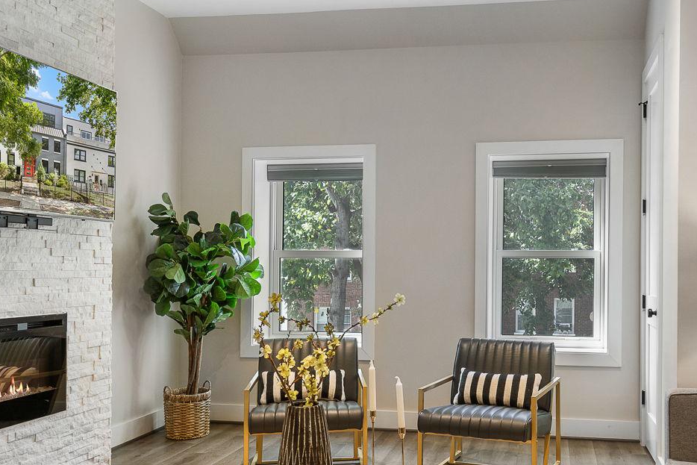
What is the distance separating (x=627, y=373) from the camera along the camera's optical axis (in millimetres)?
4970

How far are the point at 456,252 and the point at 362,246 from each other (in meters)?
0.73

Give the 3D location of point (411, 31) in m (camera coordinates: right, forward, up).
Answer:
(0.47, 5.37, 1.42)

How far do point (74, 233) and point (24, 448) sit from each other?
1073 mm

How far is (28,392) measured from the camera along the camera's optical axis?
3777 millimetres

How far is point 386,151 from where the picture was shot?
5.52 metres

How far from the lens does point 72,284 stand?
412cm

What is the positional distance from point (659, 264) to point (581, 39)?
6.04ft

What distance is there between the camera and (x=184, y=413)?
5.25 meters

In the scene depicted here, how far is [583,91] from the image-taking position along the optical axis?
5101 mm

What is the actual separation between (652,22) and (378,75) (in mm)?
1956

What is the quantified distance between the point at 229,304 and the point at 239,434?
0.90 metres

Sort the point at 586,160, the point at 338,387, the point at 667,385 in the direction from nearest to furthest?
the point at 667,385 < the point at 338,387 < the point at 586,160

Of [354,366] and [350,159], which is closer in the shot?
[354,366]

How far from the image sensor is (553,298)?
5.31 metres

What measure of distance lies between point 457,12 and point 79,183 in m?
2.71

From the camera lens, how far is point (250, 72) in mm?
5850

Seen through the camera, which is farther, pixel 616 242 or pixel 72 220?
pixel 616 242

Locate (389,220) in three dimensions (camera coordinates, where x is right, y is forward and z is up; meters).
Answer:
(0.31, 5.51, 0.09)

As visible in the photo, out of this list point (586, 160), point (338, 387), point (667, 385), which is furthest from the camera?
point (586, 160)

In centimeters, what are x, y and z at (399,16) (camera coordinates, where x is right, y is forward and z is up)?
(38, 531, 151)

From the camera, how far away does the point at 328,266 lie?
5848mm

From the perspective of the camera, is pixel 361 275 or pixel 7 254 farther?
pixel 361 275
